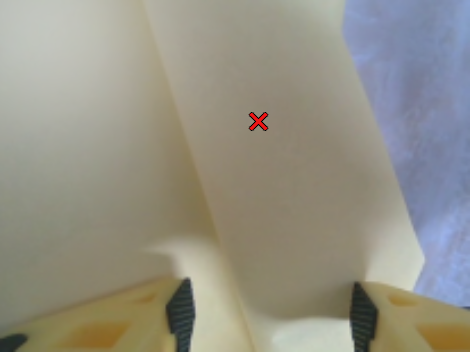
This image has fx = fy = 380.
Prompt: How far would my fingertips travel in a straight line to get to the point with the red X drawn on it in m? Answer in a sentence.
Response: The point with the red X drawn on it sits 0.044 metres from the gripper's fingertips.

